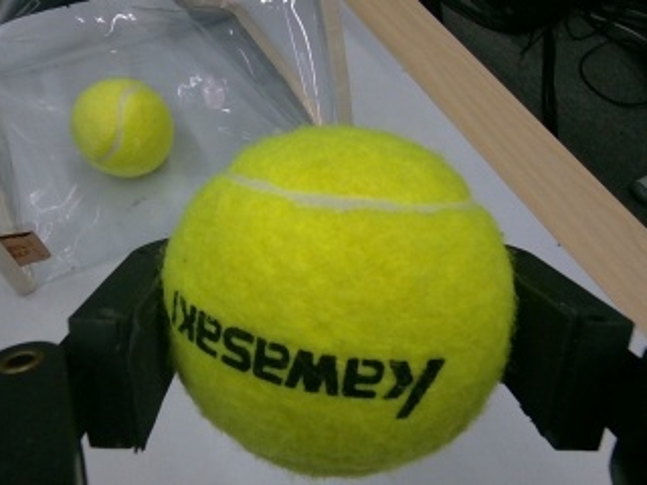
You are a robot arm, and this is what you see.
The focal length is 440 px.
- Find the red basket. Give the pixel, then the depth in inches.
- The camera can't see the red basket from here.
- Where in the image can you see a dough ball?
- I can't answer that: there isn't a dough ball in the photo.
